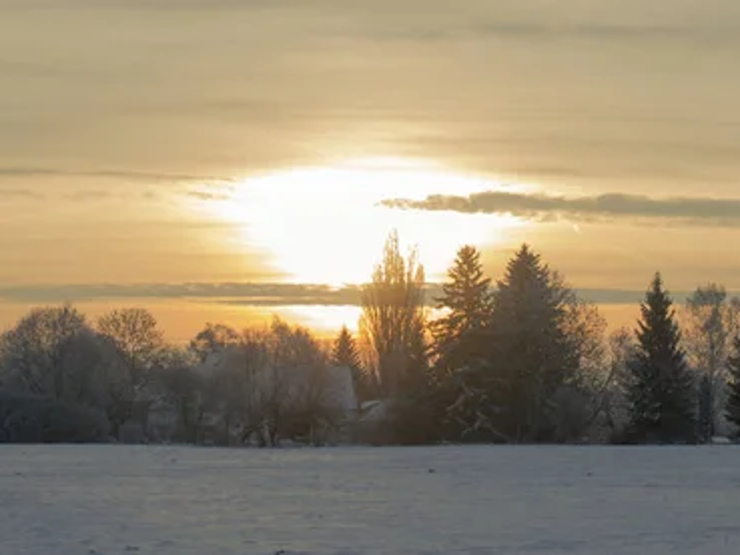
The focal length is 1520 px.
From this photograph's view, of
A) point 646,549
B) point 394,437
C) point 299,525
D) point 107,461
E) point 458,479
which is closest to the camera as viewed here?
point 646,549

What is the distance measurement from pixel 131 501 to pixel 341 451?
1133 inches

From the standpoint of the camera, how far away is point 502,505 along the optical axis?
28453 millimetres

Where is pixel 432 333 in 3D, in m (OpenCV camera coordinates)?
(3.10, 2.80, 75.47)

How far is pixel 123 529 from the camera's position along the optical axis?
23985 mm

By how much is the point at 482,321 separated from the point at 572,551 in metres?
53.0

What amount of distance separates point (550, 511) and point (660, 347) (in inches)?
2025

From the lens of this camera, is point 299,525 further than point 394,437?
No

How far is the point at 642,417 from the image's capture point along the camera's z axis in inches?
2976

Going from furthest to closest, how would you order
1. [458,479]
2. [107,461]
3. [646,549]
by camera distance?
1. [107,461]
2. [458,479]
3. [646,549]

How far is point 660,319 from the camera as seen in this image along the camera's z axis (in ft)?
257

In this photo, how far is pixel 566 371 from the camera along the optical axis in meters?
76.1

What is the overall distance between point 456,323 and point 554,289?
6837 millimetres

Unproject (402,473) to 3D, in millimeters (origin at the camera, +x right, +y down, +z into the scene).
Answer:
(846, 5152, 39889)

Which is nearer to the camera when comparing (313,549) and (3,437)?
(313,549)

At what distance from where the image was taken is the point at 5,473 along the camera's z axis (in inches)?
1546

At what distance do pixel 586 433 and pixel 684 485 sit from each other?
1658 inches

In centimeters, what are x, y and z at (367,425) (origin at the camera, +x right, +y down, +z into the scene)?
(-9, 725, 7434)

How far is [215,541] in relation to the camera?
22048mm

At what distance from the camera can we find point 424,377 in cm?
7285

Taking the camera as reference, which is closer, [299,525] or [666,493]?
[299,525]

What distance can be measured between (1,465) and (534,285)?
3691 centimetres

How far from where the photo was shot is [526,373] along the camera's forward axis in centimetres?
7300
